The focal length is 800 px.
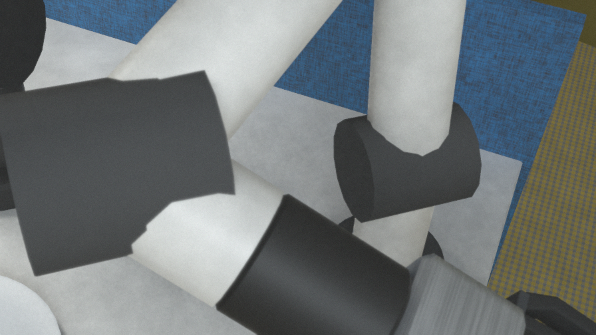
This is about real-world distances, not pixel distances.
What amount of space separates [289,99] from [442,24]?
0.394 meters

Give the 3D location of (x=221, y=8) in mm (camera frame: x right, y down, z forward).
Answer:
(-35, -73, 366)

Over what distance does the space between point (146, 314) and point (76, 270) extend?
0.269 ft

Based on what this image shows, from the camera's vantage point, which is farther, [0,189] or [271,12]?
[0,189]

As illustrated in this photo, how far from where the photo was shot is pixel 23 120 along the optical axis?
12.81 inches

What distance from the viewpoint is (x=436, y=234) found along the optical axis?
777mm

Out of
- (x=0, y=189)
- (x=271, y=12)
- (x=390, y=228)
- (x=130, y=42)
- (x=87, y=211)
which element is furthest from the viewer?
(x=130, y=42)

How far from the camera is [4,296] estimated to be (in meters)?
0.683

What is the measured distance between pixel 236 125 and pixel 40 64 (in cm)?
62.0

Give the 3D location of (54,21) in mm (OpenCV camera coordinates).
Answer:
(-301, -181, 989)

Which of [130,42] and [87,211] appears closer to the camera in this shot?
[87,211]

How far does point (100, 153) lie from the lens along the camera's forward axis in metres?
0.324

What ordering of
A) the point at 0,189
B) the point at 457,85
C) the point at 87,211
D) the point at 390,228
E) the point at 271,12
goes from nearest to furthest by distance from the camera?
the point at 87,211
the point at 271,12
the point at 390,228
the point at 0,189
the point at 457,85

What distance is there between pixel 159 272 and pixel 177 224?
32mm

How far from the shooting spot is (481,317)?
0.368 meters

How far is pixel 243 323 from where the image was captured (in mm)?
359

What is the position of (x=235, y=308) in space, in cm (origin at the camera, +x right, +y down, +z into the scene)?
(-2.8, 6.2, 35.1)

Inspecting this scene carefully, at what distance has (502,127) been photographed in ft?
2.748

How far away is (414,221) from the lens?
63.6cm

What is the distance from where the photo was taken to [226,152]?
1.111 feet

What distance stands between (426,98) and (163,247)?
27.6 cm

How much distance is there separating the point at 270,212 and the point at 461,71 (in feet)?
1.671

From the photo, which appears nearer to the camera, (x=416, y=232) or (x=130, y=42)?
(x=416, y=232)
